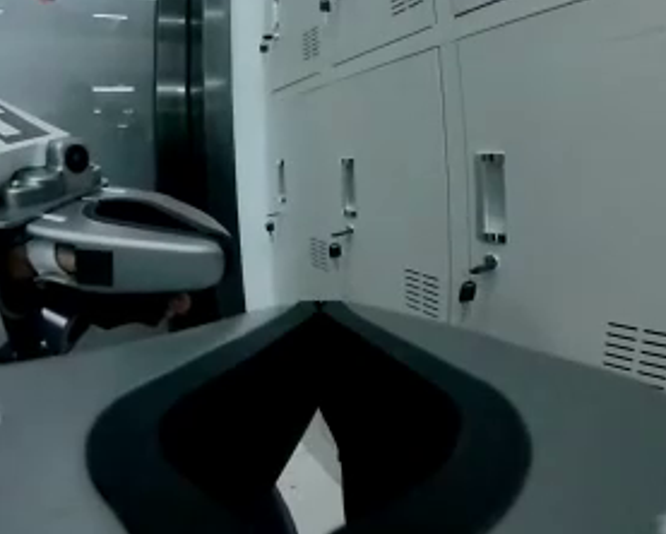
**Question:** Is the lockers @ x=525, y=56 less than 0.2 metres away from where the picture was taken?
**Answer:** nope

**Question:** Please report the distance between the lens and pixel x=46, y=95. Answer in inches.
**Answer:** 30.4 inches

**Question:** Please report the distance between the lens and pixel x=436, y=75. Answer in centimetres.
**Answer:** 42.0 centimetres

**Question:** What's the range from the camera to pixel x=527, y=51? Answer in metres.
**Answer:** 0.310 metres

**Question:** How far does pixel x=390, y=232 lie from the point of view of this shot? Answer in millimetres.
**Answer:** 575 millimetres

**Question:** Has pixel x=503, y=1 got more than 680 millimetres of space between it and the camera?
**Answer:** nope

